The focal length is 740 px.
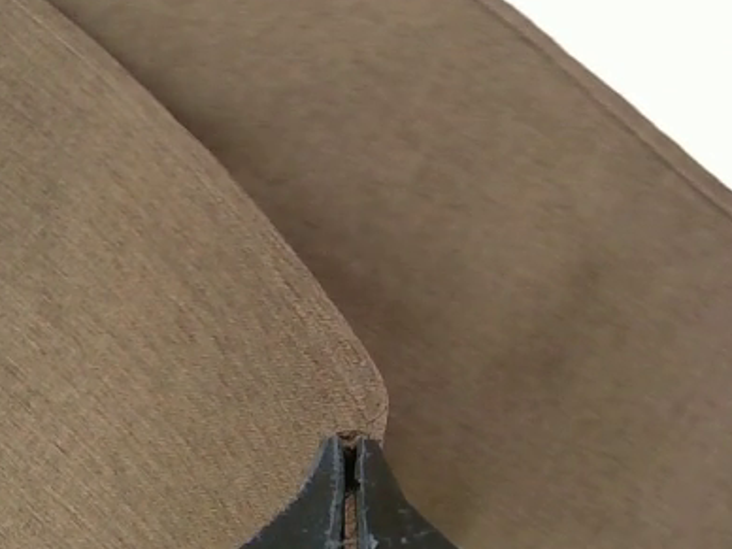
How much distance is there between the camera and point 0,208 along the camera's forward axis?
260 mm

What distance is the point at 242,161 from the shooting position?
27.3 centimetres

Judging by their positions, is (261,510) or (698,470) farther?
(698,470)

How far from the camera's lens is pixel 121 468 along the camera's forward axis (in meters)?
0.25

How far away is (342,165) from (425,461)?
0.375ft

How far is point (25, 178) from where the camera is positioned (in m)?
0.26

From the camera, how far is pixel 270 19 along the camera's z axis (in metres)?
0.28

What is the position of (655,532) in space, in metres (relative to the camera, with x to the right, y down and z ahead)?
(0.113, 0.101, 0.280)

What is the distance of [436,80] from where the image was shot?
0.931 ft

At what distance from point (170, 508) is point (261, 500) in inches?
1.23

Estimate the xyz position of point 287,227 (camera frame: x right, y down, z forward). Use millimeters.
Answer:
(-29, -17, 273)

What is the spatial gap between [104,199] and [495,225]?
0.465 ft

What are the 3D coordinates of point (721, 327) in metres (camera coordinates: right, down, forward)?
(0.140, 0.021, 0.289)

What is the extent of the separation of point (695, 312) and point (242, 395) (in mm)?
178

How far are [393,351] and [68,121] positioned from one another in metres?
0.14

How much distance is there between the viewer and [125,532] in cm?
24.5

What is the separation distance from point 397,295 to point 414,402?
41 mm

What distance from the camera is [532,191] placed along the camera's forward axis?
28.5cm

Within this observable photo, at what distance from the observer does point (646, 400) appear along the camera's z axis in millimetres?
283

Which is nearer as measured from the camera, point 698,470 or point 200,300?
point 200,300
